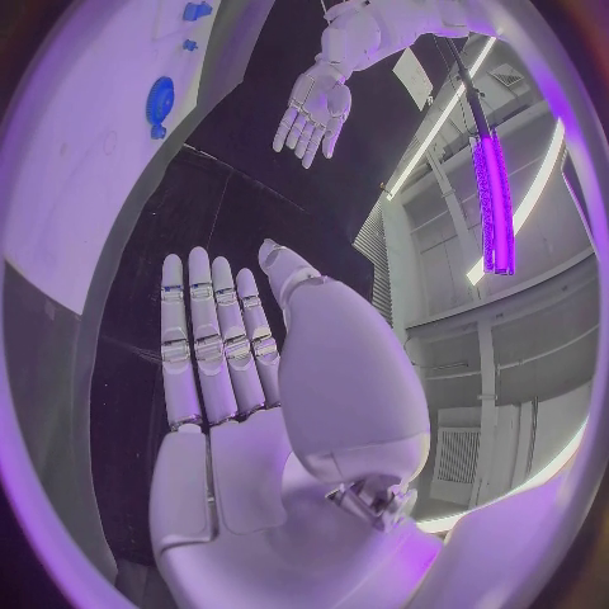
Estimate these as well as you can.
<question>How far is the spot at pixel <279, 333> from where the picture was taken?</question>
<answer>29.3 in</answer>
